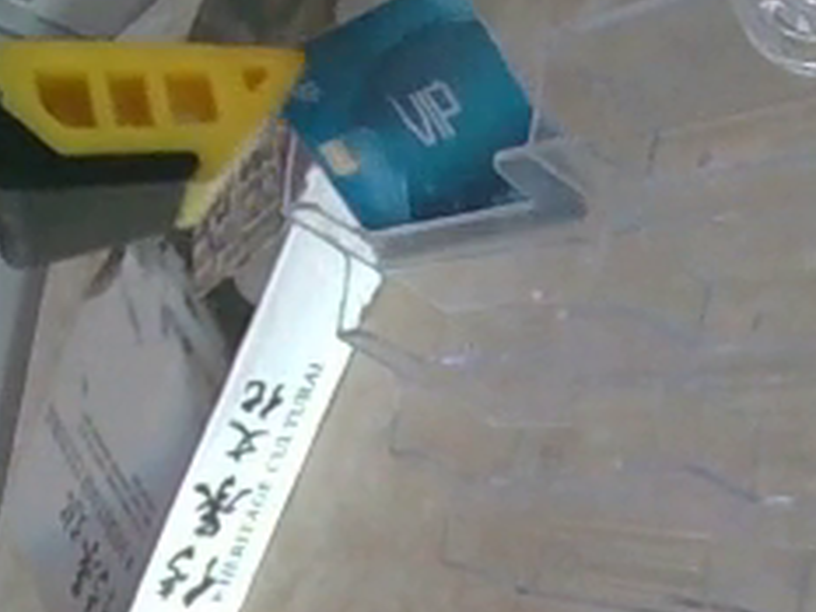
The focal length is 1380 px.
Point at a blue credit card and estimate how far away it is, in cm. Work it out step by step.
Pixel: (411, 99)
Edge pixels: (355, 20), (470, 212)
Span in the image = sqrt((470 - 355)**2 + (212 - 20)**2) = 224 px
Actual span ~ 4.6 cm
Distance = focal length * actual span / span in the image = 1380 * 4.6 / 224 = 28.3 cm
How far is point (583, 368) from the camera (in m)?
0.39
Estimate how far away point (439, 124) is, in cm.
29.1
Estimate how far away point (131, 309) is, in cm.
55.5
